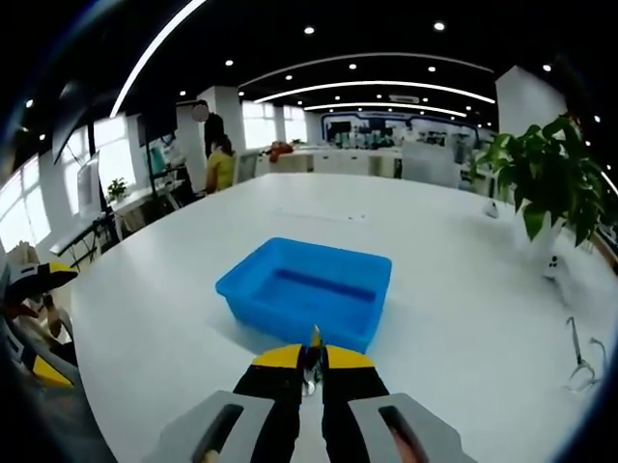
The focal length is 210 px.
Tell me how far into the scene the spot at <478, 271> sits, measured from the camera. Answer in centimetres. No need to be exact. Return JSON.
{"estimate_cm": 26}
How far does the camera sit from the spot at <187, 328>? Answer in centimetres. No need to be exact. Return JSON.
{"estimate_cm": 21}
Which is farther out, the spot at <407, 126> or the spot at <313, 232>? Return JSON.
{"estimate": "spot at <407, 126>"}
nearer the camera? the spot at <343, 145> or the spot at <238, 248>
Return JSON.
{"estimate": "spot at <238, 248>"}
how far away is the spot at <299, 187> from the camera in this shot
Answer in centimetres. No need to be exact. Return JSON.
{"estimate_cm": 78}
